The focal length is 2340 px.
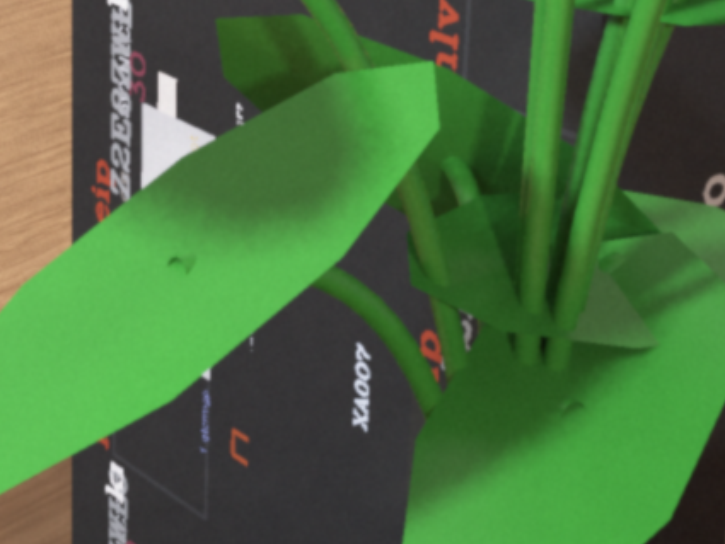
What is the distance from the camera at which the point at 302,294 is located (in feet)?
1.805

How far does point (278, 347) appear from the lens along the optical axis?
1.846 ft

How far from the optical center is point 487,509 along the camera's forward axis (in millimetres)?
338

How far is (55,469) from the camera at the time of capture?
0.730 meters

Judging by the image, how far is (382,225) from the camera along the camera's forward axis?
1.704 ft

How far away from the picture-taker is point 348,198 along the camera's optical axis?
0.310 metres

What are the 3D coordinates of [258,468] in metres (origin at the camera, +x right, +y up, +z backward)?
(-0.026, -0.049, -0.580)

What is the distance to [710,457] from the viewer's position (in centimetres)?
51.1

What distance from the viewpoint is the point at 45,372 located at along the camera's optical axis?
0.307 metres

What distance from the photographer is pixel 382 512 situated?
54.0 cm
